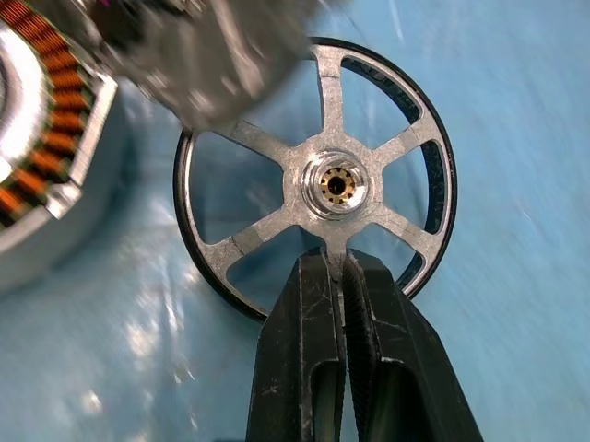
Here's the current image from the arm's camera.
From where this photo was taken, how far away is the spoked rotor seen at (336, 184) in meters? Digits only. 0.099
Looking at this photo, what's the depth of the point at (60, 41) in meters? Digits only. 0.094
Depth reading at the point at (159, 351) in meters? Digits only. 0.105
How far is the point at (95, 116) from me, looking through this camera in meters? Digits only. 0.090
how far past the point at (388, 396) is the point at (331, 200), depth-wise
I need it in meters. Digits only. 0.036
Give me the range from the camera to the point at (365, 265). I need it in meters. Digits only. 0.084
